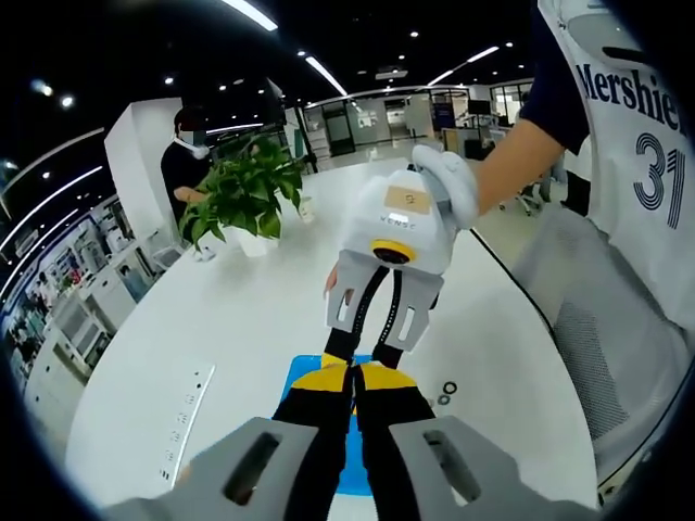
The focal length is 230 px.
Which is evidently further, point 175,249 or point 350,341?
point 175,249

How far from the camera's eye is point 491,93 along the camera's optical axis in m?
3.84

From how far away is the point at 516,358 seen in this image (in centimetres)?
23.7

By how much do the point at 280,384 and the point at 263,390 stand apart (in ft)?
0.10

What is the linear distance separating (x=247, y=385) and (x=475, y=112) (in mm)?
5338

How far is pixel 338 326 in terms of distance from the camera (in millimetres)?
175

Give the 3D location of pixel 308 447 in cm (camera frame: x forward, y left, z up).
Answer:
(4.4, 1.1, -4.9)

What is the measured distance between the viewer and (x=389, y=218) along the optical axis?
117 mm

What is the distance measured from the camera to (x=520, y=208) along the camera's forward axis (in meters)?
2.17

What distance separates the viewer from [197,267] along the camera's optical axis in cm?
71.0

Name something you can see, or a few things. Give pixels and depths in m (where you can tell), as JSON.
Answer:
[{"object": "table", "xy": [489, 347], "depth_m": 0.269}, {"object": "potted plant", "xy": [244, 194], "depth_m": 0.493}, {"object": "container", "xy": [290, 383]}, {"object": "person", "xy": [191, 164]}]

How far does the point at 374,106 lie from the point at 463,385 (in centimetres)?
661.0

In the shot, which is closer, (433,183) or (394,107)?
(433,183)

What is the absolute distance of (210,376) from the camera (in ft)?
1.03

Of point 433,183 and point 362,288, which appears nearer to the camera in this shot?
point 433,183

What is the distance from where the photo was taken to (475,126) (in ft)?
12.53

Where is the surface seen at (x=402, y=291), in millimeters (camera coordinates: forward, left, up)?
(169, -38, -22)

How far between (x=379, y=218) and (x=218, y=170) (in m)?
0.61
